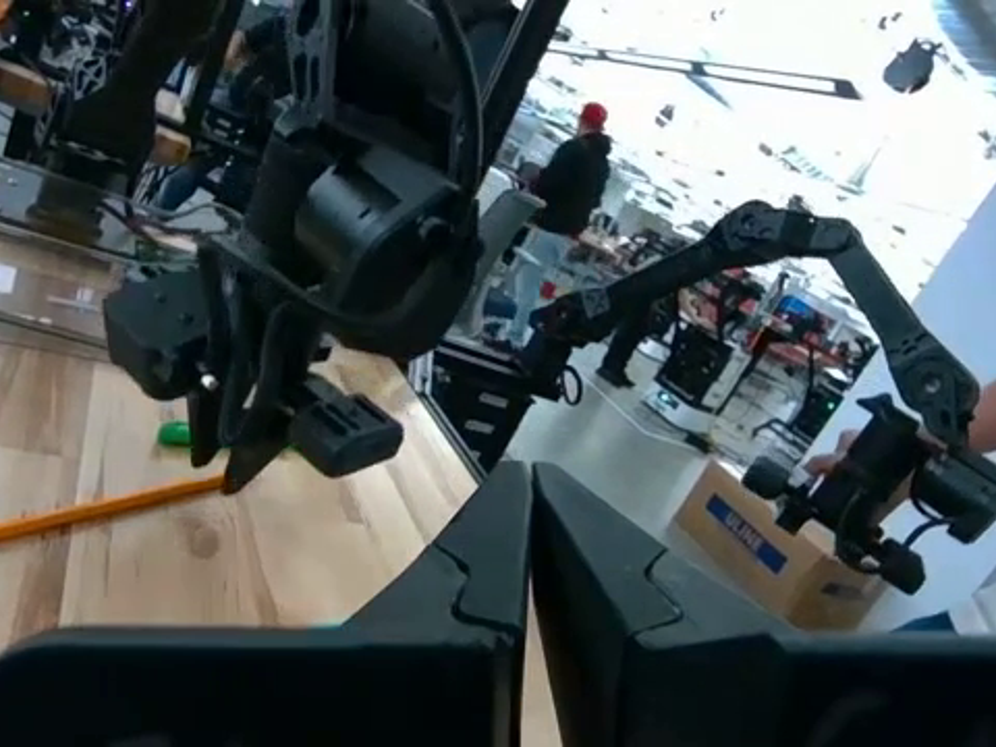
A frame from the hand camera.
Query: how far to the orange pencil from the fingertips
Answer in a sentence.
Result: I estimate 31.1 centimetres.
